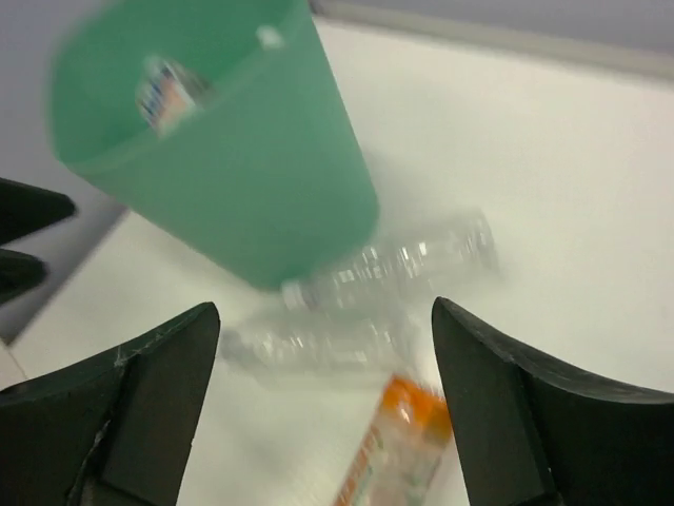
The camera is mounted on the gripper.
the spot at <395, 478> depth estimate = 0.307 metres
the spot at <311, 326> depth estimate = 0.453 metres
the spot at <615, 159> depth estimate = 0.434 metres
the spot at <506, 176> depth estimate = 0.467 metres
